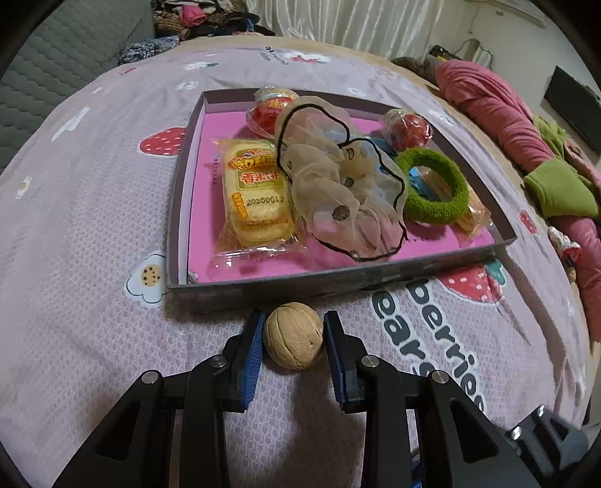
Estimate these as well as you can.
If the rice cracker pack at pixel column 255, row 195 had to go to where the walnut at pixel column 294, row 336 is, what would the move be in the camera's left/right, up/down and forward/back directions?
22 mm right, 70 mm down, 25 mm back.
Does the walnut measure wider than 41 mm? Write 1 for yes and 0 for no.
0
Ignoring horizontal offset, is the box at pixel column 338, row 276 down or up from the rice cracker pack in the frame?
Down.
